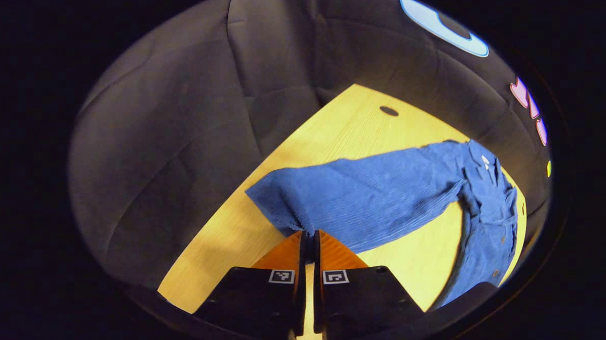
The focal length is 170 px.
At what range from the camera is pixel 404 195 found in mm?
187

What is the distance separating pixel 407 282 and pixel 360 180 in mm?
180

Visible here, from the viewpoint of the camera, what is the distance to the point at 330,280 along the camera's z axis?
5.8 cm

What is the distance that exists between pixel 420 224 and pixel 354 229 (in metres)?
0.093

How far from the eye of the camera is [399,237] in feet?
0.503

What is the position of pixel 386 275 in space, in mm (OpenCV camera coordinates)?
(42, 60, 57)

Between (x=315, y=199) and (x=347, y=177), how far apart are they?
0.054 meters

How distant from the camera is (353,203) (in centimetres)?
18.1

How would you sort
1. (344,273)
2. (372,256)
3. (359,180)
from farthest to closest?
(359,180) > (372,256) > (344,273)

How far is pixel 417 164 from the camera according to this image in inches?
8.67

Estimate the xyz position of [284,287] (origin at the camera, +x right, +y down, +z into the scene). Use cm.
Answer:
(-0.9, 6.0, 5.4)

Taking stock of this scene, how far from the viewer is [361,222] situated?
16.6cm

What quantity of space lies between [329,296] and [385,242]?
0.452ft

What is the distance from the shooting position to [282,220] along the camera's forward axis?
159mm

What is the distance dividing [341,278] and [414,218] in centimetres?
15.7

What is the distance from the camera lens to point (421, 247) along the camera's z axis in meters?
0.154

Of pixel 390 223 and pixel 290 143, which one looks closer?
pixel 390 223

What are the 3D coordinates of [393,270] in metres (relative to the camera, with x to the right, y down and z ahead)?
(0.112, 0.140, 0.140)

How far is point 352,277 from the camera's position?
5.9 cm

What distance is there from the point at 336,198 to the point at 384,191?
68 mm

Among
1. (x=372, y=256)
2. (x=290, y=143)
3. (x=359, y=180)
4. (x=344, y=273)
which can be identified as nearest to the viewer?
(x=344, y=273)

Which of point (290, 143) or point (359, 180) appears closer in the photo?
point (359, 180)

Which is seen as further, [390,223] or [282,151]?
[282,151]
